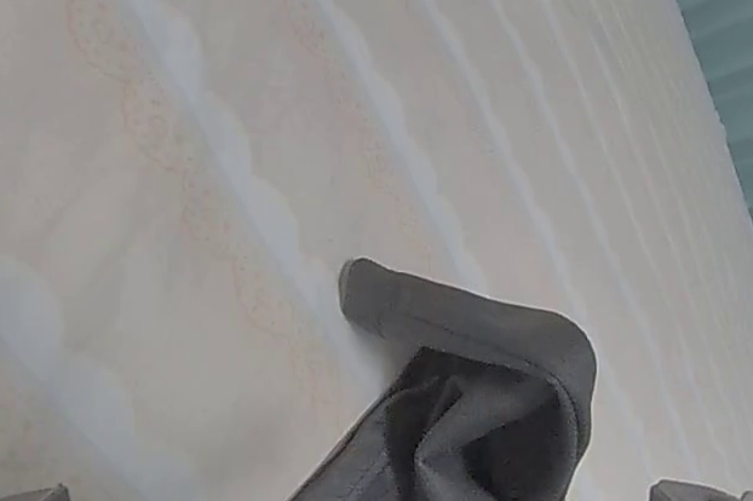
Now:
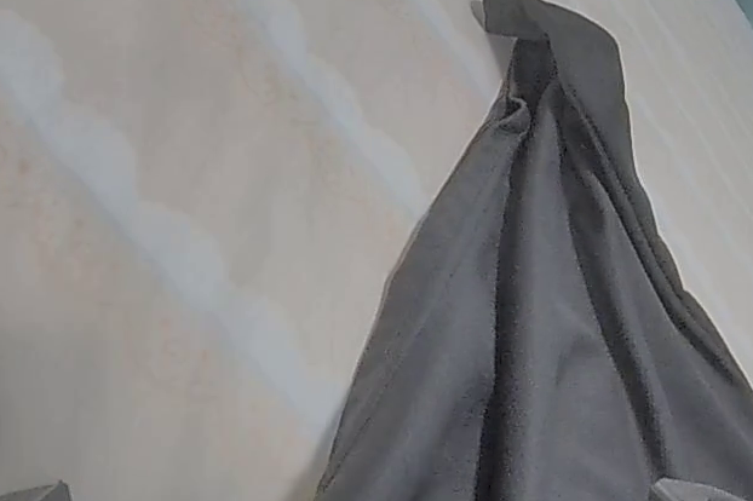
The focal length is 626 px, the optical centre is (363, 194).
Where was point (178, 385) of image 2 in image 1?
out of view
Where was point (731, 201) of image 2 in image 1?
[642, 261]
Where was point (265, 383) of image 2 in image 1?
[90, 454]
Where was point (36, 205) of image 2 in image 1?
out of view
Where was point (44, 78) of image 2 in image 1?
out of view
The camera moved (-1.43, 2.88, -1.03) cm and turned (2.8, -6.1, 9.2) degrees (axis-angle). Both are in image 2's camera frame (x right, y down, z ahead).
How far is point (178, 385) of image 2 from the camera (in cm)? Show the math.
In image 1: out of view, so can't triangulate
Depth by eye ≈ 12.6 cm
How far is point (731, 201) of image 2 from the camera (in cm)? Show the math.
In image 1: (642, 261)
Lens distortion: too large to triangulate
Depth by eye ≈ 44.1 cm
